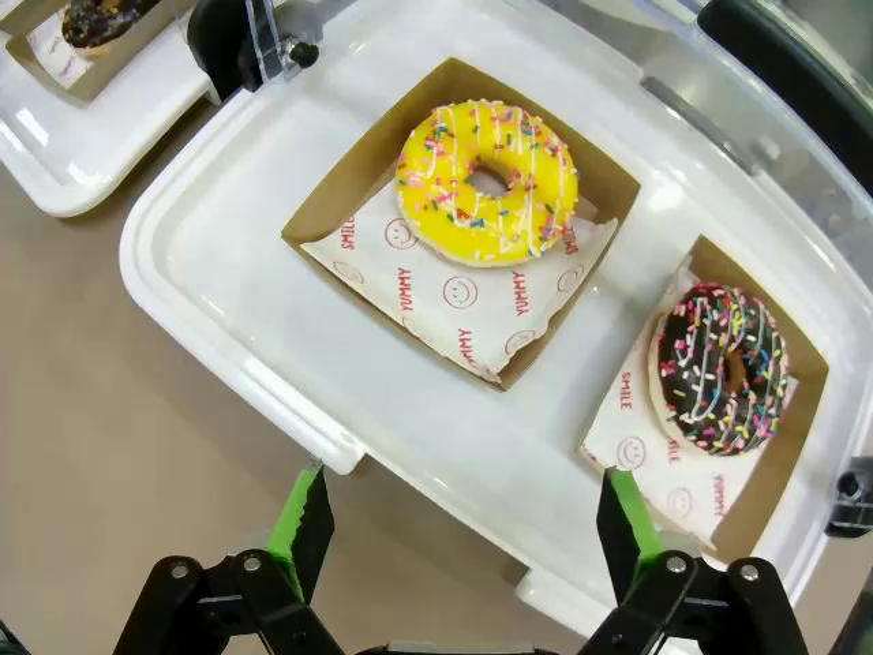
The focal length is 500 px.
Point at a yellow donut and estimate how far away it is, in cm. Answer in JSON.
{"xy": [478, 228], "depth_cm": 23.0}
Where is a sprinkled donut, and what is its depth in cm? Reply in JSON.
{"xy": [716, 354], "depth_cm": 22.4}
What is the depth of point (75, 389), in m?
0.230
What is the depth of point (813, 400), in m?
0.240
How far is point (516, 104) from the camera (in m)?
0.250
